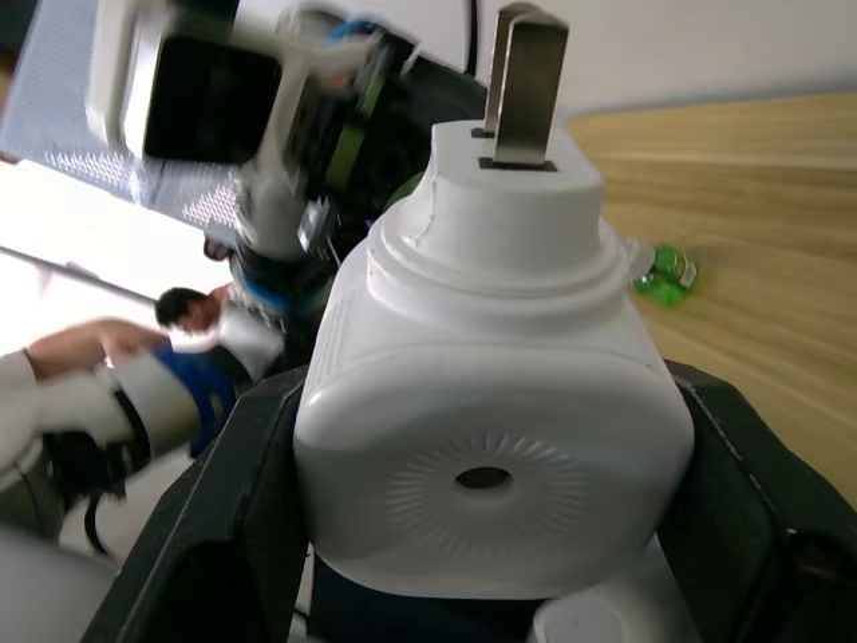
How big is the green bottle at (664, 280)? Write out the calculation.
True span ≈ 4.3 cm
Edge pixels: (653, 299), (682, 253)
Apparent span = √((682 − 653)² + (299 − 253)²) = 54 px
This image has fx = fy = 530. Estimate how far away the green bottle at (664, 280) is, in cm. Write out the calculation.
Depth = focal length × true span / apparent span = 530 × 4.3 / 54 = 42.2 cm
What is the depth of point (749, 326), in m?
0.387
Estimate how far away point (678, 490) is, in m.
0.077
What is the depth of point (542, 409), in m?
0.065
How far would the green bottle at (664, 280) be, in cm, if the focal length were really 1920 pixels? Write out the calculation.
Depth = focal length × true span / apparent span = 1920 × 4.3 / 54 = 152.9 cm
